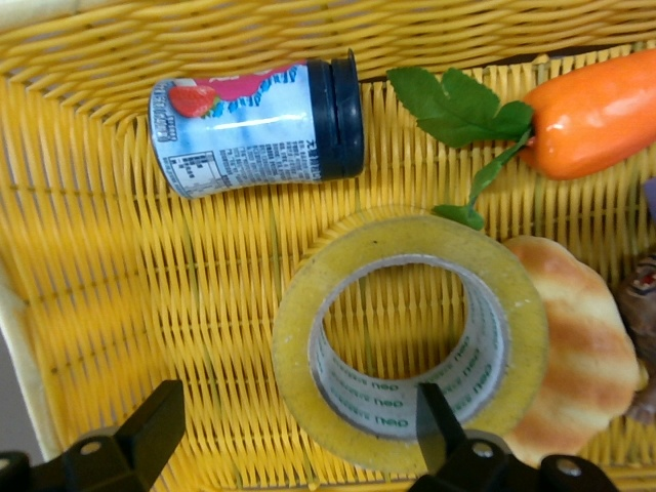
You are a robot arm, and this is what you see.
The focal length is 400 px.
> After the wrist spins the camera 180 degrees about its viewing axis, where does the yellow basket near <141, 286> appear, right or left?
Right.
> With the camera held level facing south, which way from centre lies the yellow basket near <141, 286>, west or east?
East.
